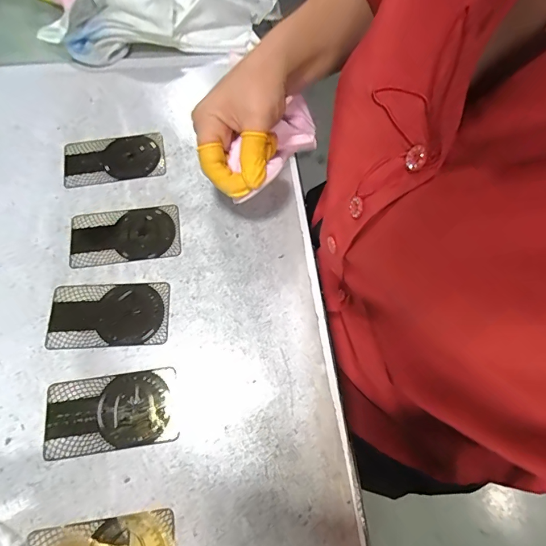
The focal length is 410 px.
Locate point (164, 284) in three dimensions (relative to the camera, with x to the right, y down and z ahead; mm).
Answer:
(-83, 9, 314)

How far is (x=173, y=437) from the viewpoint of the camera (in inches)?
10.60

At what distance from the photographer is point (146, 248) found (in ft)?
1.068

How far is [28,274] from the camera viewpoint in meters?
0.315

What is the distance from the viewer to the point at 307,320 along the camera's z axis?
30.4 cm

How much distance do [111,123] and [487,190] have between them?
1.127 feet

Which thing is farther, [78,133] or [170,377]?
[78,133]

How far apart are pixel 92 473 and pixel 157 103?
324 millimetres

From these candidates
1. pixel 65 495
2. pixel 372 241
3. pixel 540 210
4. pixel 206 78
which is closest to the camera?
pixel 540 210

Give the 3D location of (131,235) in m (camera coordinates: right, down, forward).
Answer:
(-0.115, -0.031, 0.331)

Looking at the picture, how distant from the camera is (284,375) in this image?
0.287 meters

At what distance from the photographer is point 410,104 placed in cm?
19.9

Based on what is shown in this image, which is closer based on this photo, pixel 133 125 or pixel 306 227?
pixel 306 227

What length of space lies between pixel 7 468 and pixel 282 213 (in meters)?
0.262

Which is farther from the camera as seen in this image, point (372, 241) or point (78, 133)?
point (78, 133)

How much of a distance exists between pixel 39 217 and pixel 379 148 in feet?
0.912

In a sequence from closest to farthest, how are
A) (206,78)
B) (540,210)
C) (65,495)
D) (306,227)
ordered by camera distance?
(540,210) → (65,495) → (306,227) → (206,78)

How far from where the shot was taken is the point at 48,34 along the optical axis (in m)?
0.425

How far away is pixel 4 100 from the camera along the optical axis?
1.276 feet

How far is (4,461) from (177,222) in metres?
0.203

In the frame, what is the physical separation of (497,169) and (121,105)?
0.354m

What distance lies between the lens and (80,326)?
0.981 feet

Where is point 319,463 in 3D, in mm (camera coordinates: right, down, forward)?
(30, 123, 264)
